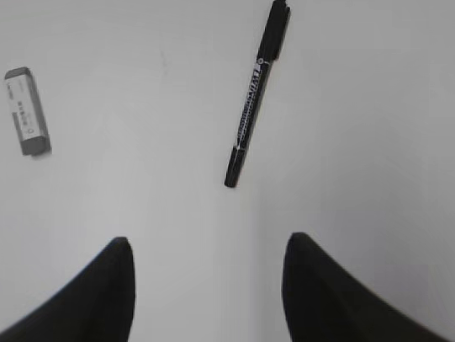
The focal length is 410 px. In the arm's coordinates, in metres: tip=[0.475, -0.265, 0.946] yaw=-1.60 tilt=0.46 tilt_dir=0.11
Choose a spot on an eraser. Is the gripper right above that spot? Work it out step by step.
Eraser: pixel (24, 104)
Going straight down, the gripper lands at: (222, 226)
Gap right in the picture ≈ -0.133 m
Gap up in the picture ≈ 0.083 m
Picture right, in the arm's axes = (cos(yaw), sin(yaw)) = (cos(-1.60), sin(-1.60)) = (-0.029, -1.000)
Picture up, in the arm's axes = (-sin(yaw), cos(yaw)) = (1.000, -0.029)
Move = gap right × picture right + gap up × picture up = -0.133 × (-0.029, -1.000) + 0.083 × (1.000, -0.029) = (0.087, 0.131) m
Goal = tip + move = (0.475, -0.265) + (0.087, 0.131) = (0.562, -0.134) m
Length of the move = √(0.087² + 0.131²) = 0.157 m
Lined up (within 0.02 m)? 0.157 ≥ 0.02, so no
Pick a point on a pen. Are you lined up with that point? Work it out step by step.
Pen: pixel (275, 28)
Going straight down, the gripper lands at: (222, 226)
Gap right in the picture ≈ 0.036 m
Gap up in the picture ≈ 0.135 m
Picture right, in the arm's axes = (cos(yaw), sin(yaw)) = (cos(-1.60), sin(-1.60)) = (-0.029, -1.000)
Picture up, in the arm's axes = (-sin(yaw), cos(yaw)) = (1.000, -0.029)
Move = gap right × picture right + gap up × picture up = 0.036 × (-0.029, -1.000) + 0.135 × (1.000, -0.029) = (0.134, -0.040) m
Goal = tip + move = (0.475, -0.265) + (0.134, -0.040) = (0.609, -0.305) m
Length of the move = √(0.134² + (-0.040)²) = 0.140 m
Lined up (within 0.02 m)? 0.140 ≥ 0.02, so no
